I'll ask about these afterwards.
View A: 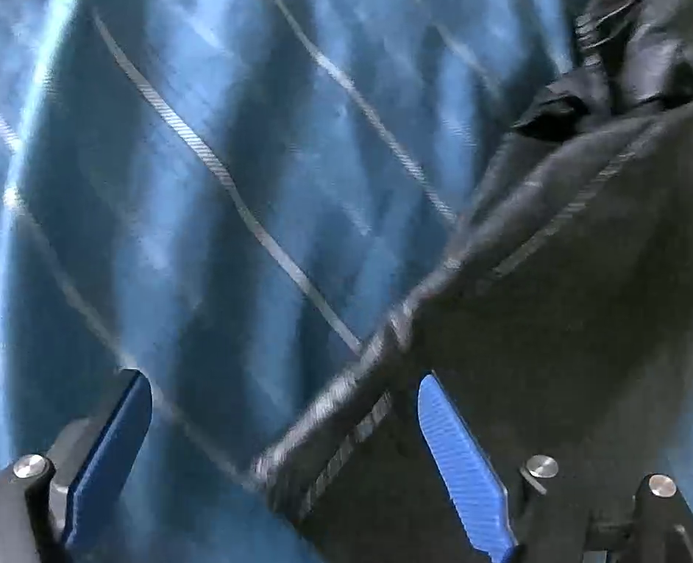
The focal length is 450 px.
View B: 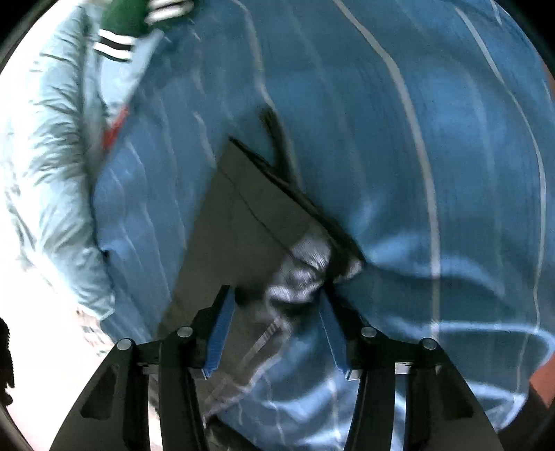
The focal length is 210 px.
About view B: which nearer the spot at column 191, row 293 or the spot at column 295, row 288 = spot at column 295, row 288
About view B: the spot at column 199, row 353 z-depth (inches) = 2.6
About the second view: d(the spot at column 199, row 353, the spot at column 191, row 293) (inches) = 4.0
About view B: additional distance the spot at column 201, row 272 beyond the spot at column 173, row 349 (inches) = 3.4
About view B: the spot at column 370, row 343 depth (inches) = 2.6
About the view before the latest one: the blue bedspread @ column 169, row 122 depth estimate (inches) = 5.5
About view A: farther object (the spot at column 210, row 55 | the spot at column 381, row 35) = spot at column 381, row 35
